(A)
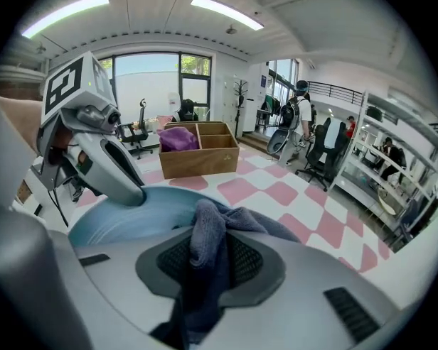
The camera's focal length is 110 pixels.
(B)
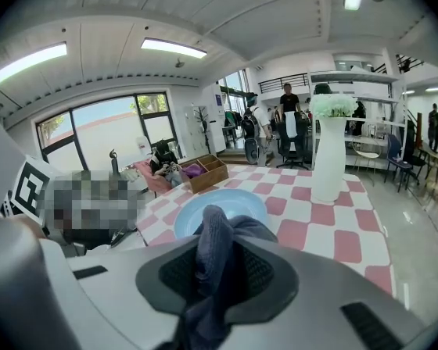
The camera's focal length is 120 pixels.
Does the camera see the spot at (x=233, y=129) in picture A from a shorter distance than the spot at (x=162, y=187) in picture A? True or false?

False.

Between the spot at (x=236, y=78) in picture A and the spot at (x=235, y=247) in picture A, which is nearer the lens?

The spot at (x=235, y=247) in picture A.

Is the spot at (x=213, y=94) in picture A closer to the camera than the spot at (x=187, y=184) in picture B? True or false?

False.

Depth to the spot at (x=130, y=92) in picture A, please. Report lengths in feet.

5.5 ft.

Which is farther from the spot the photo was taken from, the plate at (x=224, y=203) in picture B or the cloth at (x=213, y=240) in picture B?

The plate.

